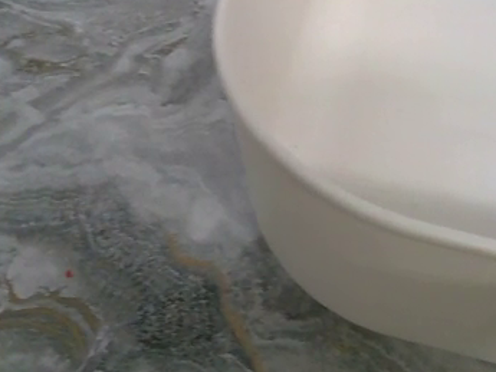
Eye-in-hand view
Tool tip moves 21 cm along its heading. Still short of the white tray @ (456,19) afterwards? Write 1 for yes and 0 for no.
0
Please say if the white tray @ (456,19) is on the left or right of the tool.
right
